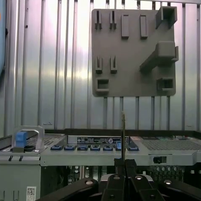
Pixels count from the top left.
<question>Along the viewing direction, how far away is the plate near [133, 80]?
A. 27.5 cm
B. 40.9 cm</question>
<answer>B</answer>
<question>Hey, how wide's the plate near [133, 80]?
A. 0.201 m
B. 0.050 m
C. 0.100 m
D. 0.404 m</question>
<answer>A</answer>
